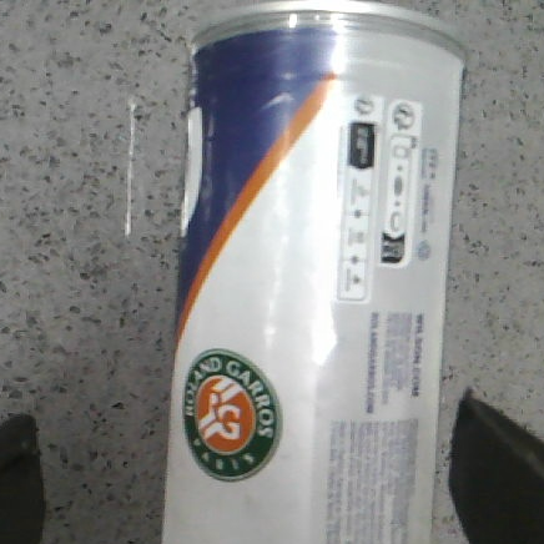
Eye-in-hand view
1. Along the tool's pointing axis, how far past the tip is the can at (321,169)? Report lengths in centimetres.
2.0
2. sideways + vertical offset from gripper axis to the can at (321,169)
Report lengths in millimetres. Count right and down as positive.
[13, -50]
